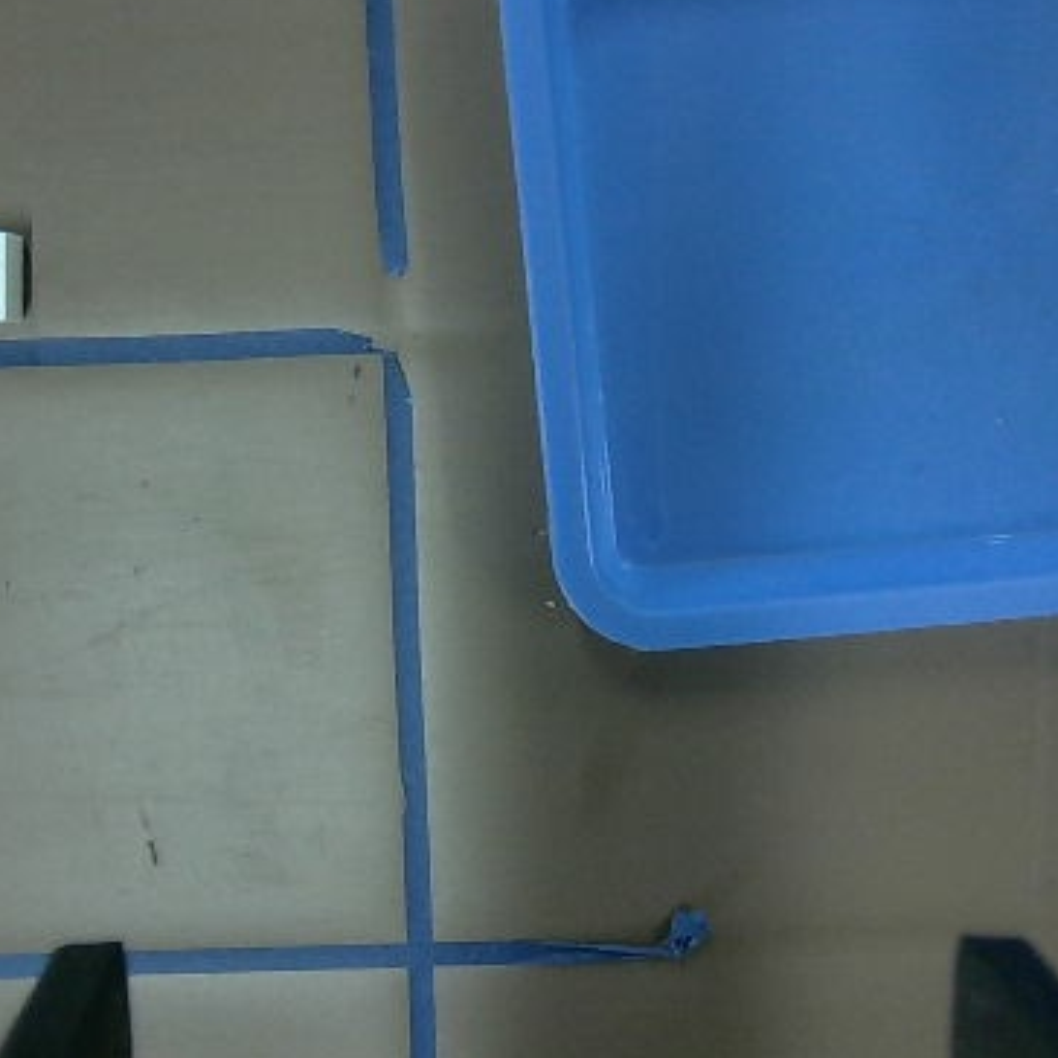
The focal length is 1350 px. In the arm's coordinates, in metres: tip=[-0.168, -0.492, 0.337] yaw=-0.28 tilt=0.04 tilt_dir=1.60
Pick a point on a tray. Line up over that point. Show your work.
Tray: at (943, 158)
Going straight down, the gripper lands at: (494, 550)
Offset right in the picture ~ 0.164 m
Offset up in the picture ~ 0.140 m
Picture right, in the arm's axes = (cos(yaw), sin(yaw)) = (cos(-0.28), sin(-0.28)) = (0.961, -0.276)
Picture up, in the arm's axes = (-sin(yaw), cos(yaw)) = (0.276, 0.961)
Move = offset right * picture right + offset up * picture up = 0.164 * (0.961, -0.276) + 0.140 * (0.276, 0.961) = (0.196, 0.089) m
New position = tip + move = (-0.168, -0.492) + (0.196, 0.089) = (0.028, -0.403) m
Distance to move = sqrt(0.196**2 + 0.089**2) = 0.215 m
Lined up before moving (within 0.02 m)? 0.215 >= 0.02, so no
